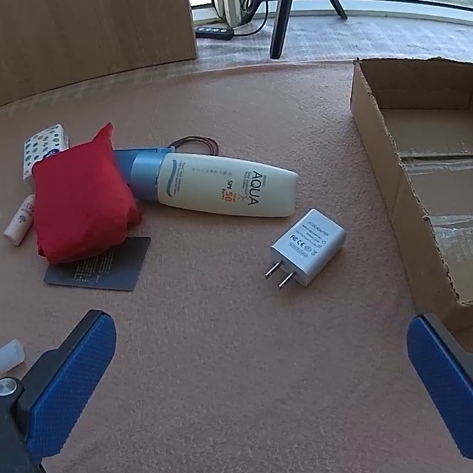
> After turning the picture upside down, would the dark card at pixel 116,269 end up nearer the top edge than the white AQUA sunscreen bottle at pixel 200,182?
yes
> If I exchange the positions of the white AQUA sunscreen bottle at pixel 200,182 and the red pouch, which way does the red pouch travel in this photo, right or left?
right
> With x increasing toward the image's left edge, which of the white AQUA sunscreen bottle at pixel 200,182 or the dark card at pixel 116,269 has the smaller x?
the white AQUA sunscreen bottle
